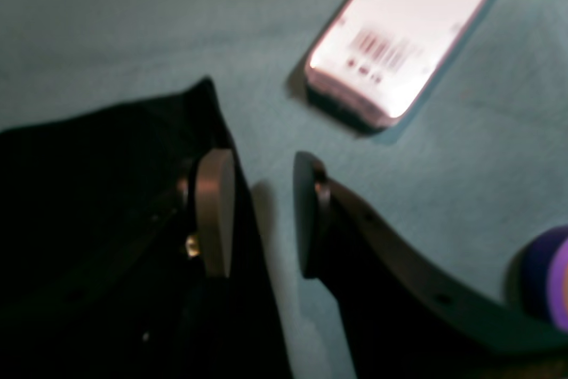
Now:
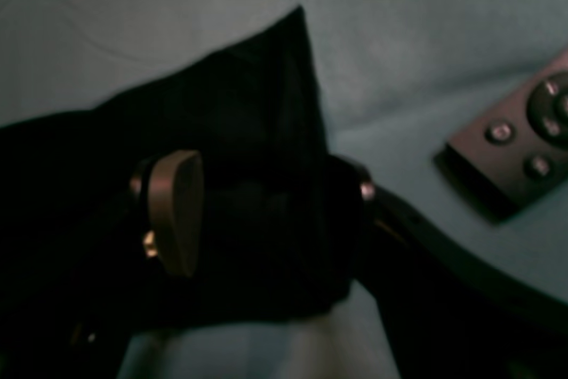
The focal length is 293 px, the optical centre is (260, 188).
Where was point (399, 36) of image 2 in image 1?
out of view
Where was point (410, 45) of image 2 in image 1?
out of view
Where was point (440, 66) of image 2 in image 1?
out of view
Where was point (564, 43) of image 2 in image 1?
out of view
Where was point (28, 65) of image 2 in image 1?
out of view
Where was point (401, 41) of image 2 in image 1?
out of view
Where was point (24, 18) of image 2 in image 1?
out of view
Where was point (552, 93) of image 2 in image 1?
out of view
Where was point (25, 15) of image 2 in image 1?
out of view
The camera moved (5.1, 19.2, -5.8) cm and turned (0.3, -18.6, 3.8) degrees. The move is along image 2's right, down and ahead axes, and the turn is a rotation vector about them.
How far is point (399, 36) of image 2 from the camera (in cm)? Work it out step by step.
In image 1: out of view, so can't triangulate
Depth by eye: about 14.6 cm
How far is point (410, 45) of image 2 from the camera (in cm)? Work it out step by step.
In image 1: out of view, so can't triangulate
Depth by eye: about 14.3 cm
